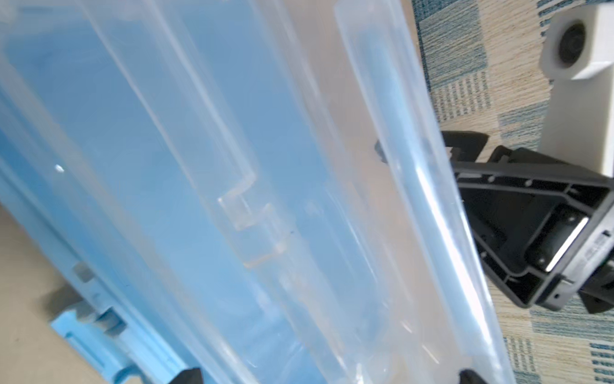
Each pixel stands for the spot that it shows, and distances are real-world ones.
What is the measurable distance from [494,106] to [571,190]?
526 millimetres

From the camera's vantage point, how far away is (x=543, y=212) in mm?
134

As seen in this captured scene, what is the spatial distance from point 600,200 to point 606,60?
69 millimetres

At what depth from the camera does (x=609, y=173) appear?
14.6 cm

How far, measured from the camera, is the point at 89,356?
163 millimetres

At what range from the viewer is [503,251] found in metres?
0.146

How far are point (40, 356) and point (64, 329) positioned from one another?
0.014 meters

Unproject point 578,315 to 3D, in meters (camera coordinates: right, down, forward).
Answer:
(0.493, 0.209, 0.508)

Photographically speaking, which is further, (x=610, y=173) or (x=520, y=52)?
(x=520, y=52)

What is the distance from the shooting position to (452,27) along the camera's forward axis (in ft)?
1.990

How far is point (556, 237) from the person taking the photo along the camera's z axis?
132mm

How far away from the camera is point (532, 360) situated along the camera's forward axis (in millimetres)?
567

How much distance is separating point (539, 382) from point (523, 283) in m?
0.642

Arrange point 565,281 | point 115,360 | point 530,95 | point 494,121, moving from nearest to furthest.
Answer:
point 565,281 → point 115,360 → point 530,95 → point 494,121

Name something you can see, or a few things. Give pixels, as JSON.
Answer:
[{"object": "clear lid", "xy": [287, 194]}]

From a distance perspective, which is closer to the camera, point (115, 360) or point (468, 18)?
point (115, 360)

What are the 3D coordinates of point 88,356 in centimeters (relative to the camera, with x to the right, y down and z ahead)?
(-11.3, 8.1, 16.3)

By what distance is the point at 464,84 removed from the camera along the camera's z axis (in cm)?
60.3
